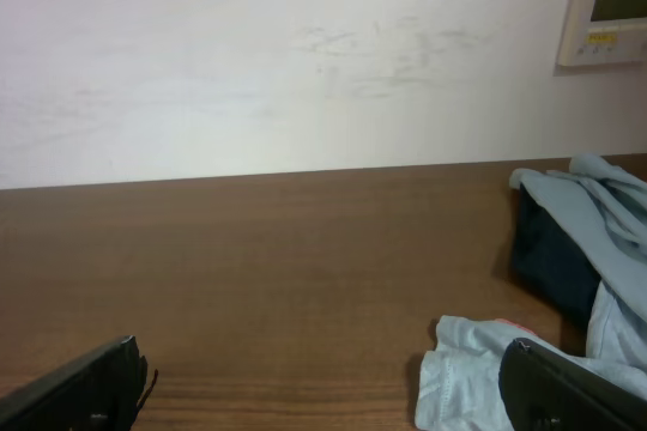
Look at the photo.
Check whether the light blue garment at (640, 237) sits less than 25 centimeters away from the jaw tips. Write 1 for yes and 0 for no.
0
